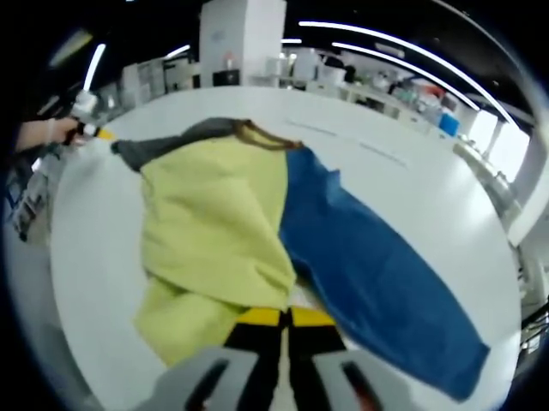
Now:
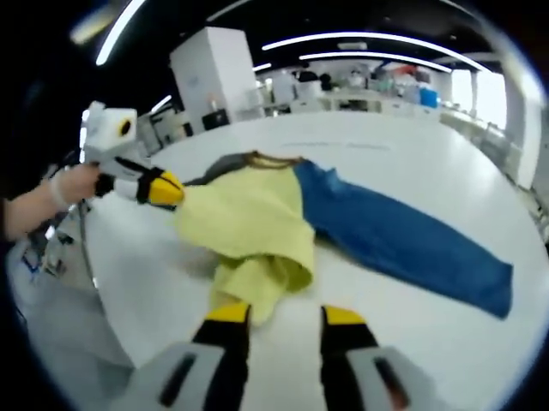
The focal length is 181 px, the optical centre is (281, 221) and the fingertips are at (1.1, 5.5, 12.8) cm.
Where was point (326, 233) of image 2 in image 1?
[305, 267]
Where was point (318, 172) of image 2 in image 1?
[318, 169]
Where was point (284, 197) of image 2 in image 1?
[263, 187]
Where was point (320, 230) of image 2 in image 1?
[296, 260]
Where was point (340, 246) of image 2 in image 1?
[319, 291]
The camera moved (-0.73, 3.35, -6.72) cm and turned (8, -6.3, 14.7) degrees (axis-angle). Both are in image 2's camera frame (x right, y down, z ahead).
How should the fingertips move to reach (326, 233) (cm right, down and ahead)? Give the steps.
Same point in image 1: (305, 267)
Lens distortion: small
With the camera's turn undone = (305, 267) rotated by (-8, 6.3, -14.7) degrees = (342, 285)
Disparity in y = 285 - 233 = 52 px
Pixels from centre = 285 - 221 = 64 px
Depth = (focal length · move down - pixels from centre · move ahead) / disparity = (181 · 3.35 - 64 · (-6.72)) / 52 = (606.35 - (-430.08)) / 52 = 1036.43 / 52 = 19.9 cm
Right of the camera = (x - centre x) · depth / focal length = (326 - 281) · 19.9 / 181 = 4.9 cm
Down from the camera = (y - centre y) · depth / focal length = (233 - 221) · 19.9 / 181 = 1.3 cm
Offset = (right, down, depth) - fingertips = (4.9, 1.3, 19.9) - (1.1, 5.5, 12.8) = (3.8, -4.2, 7.1) cm
Between the fingers? no
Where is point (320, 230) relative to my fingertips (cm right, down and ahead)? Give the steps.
Same point in image 1: (296, 260)
Lens distortion: small
With the camera's turn undone = (296, 260) rotated by (-8, 6.3, -14.7) degrees = (331, 280)
Disparity in y = 280 - 230 = 50 px
Pixels from centre = 280 - 221 = 59 px
Depth = (focal length · move down - pixels from centre · move ahead) / disparity = (181 · 3.35 - 59 · (-6.72)) / 50 = (606.35 - (-396.48)) / 50 = 1002.83 / 50 = 20.1 cm
Right of the camera = (x - centre x) · depth / focal length = (320 - 281) · 20.1 / 181 = 4.3 cm
Down from the camera = (y - centre y) · depth / focal length = (230 - 221) · 20.1 / 181 = 1.0 cm
Offset = (right, down, depth) - fingertips = (4.3, 1.0, 20.1) - (1.1, 5.5, 12.8) = (3.2, -4.5, 7.3) cm
Between the fingers? no
